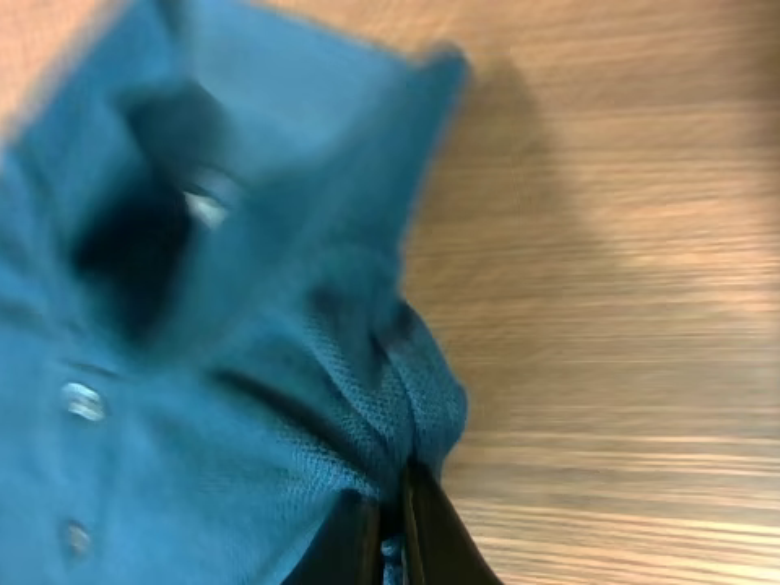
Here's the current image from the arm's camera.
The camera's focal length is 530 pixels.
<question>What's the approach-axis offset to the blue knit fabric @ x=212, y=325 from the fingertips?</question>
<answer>94 millimetres</answer>
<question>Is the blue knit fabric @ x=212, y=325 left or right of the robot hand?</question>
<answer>left</answer>
